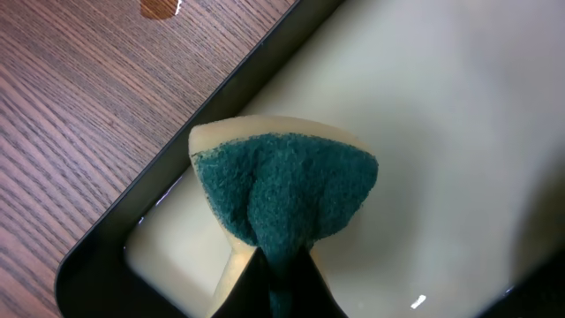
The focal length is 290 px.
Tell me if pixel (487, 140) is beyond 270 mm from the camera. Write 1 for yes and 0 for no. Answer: 0
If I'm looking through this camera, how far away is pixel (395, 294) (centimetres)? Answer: 15.9 cm.
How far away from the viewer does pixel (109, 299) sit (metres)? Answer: 0.134 m.
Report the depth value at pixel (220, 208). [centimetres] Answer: 8.3 cm.
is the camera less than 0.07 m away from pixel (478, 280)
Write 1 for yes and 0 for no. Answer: 0
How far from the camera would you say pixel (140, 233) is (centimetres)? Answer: 15.2 cm.
